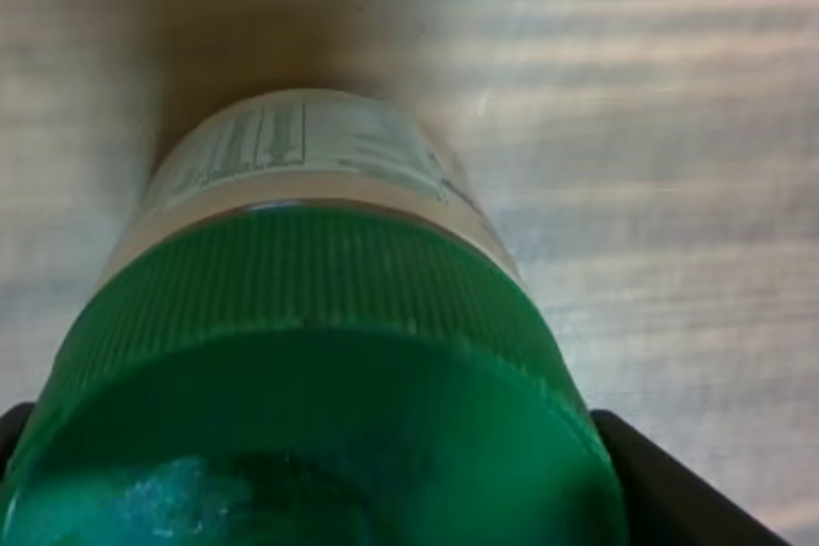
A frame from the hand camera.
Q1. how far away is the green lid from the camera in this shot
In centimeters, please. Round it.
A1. 7

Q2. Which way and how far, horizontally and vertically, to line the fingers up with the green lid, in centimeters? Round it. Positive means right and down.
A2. [0, -2]

